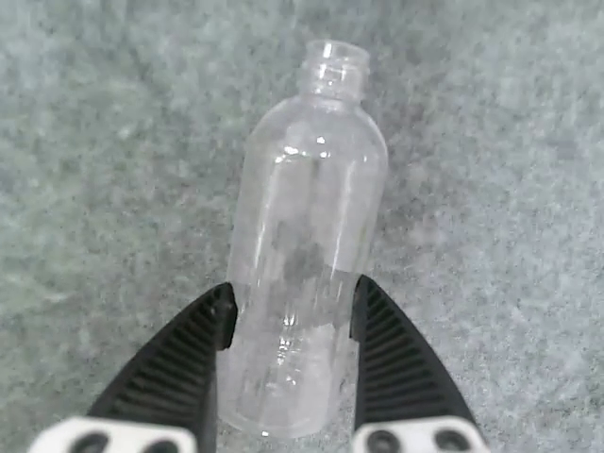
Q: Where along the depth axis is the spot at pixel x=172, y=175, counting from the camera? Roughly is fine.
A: 14 centimeters
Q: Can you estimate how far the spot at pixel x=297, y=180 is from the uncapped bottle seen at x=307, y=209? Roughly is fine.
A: 1 centimeter
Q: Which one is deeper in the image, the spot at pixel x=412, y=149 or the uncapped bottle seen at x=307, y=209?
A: the spot at pixel x=412, y=149
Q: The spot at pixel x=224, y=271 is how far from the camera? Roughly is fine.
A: 15 centimeters
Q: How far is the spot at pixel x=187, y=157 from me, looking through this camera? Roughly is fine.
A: 14 centimeters
